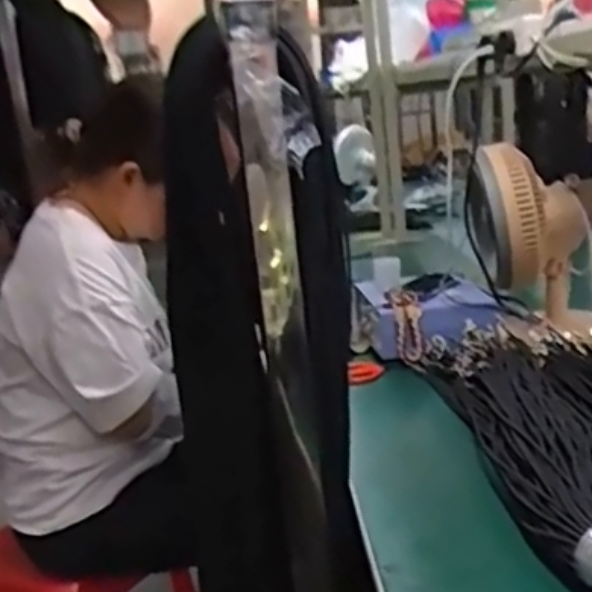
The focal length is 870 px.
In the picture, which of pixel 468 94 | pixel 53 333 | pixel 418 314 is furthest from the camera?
pixel 468 94

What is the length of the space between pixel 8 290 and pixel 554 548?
34.55 inches

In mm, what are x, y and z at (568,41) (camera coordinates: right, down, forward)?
(341, -318, 1089)

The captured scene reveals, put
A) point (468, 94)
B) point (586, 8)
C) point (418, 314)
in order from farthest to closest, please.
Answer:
point (468, 94) → point (418, 314) → point (586, 8)

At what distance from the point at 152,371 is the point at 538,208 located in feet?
2.023

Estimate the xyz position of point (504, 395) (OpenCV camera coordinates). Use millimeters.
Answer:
(244, 116, 998)

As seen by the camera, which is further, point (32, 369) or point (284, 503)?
point (32, 369)

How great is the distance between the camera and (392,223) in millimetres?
2580

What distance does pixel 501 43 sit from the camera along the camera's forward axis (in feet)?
3.960

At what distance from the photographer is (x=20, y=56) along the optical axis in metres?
2.759

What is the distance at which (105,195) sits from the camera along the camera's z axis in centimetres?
130.0

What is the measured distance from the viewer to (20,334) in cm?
123.4

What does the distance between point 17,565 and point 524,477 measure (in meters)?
0.948

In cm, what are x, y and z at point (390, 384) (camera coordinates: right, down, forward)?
(14.8, 13.9, 134.9)

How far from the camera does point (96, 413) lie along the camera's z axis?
1.305 metres

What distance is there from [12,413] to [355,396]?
51.4cm

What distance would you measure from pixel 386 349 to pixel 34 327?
52.0 centimetres

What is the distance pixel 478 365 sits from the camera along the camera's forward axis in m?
1.152

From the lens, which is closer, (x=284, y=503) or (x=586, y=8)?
(x=284, y=503)

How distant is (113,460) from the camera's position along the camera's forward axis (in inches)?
53.74

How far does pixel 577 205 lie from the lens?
4.436ft

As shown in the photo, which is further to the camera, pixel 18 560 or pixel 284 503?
pixel 18 560

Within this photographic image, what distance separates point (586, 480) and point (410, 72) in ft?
5.236
